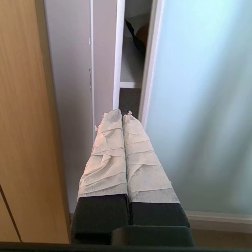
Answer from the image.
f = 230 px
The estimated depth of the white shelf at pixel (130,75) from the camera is 53 cm.
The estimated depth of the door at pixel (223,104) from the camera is 58 cm.
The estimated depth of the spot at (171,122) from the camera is 61 cm.
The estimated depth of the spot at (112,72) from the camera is 52 cm.
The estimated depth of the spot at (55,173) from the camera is 53 cm.
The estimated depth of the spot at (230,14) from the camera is 46 cm.
